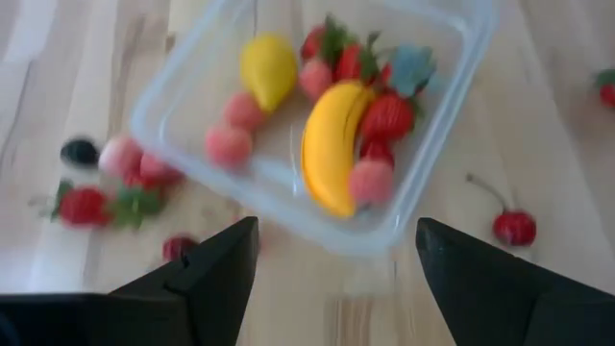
- Would a leftward swipe starting at the small red strawberry near [375, 152], as seen by the camera, head toward the pink fruit near [244, 115]?
- Yes
- To correct an aim that landed on the small red strawberry near [375, 152] when the pink fruit near [244, 115] was the target, which way in the image should it move, left or right?
- Left
